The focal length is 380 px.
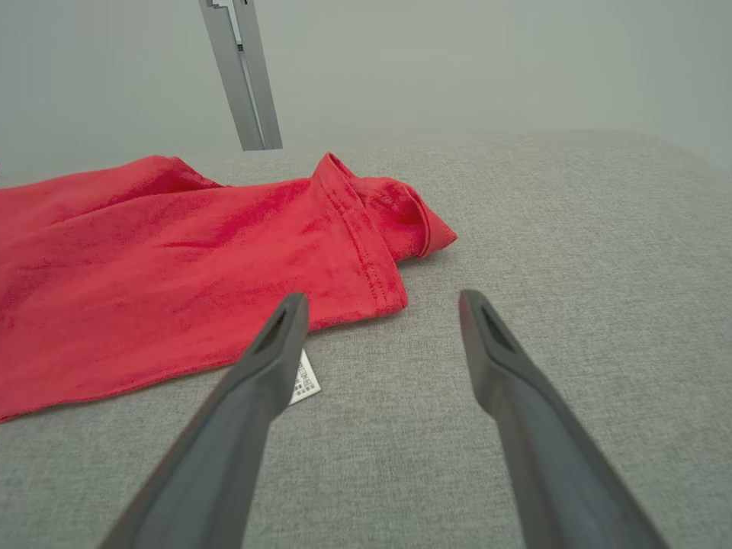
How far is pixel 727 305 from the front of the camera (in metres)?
0.21

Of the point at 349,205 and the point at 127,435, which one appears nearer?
the point at 127,435

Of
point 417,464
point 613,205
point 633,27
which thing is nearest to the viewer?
point 417,464

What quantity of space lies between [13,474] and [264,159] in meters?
0.30

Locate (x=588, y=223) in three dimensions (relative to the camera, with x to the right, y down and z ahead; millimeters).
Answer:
(157, -36, 264)

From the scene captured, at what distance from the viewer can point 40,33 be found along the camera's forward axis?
55.9cm

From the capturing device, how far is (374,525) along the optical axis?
0.14m

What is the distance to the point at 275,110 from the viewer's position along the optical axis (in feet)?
2.15

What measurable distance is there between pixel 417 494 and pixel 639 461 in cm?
9.3

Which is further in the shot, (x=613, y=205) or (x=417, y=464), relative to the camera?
(x=613, y=205)

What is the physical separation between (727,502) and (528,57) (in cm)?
66.0

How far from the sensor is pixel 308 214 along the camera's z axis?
25.9cm

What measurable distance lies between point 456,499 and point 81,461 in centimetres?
15.7

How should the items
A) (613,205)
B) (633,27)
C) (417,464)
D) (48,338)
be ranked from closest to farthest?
(417,464) → (48,338) → (613,205) → (633,27)

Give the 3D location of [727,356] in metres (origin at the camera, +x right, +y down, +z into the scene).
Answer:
(0.183, 0.042, 0.184)

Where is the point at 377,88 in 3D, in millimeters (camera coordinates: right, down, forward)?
(21, -315, 634)

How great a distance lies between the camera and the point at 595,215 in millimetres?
273

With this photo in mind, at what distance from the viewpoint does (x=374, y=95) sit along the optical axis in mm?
642

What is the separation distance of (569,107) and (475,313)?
2.384 feet

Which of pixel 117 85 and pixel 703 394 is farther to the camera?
pixel 117 85

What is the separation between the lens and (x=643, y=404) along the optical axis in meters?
0.17

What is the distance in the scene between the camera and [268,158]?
0.38m

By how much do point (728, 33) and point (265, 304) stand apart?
2.836 feet
